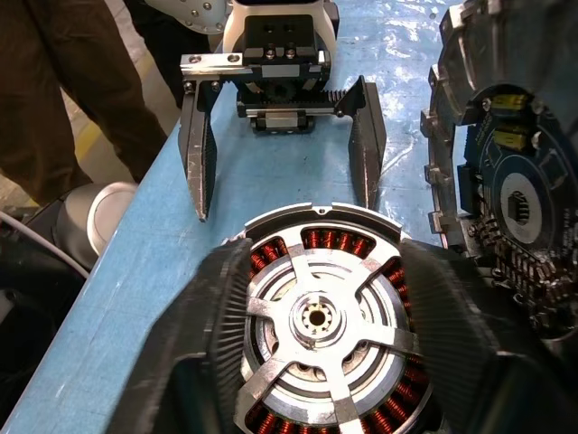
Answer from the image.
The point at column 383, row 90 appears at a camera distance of 0.257 meters.
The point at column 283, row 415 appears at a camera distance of 0.100 meters.
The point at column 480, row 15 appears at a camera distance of 0.080 meters.
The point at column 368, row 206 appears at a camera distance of 0.166 meters.
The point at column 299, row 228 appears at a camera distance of 0.134 meters.
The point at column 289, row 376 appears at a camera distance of 0.105 meters.
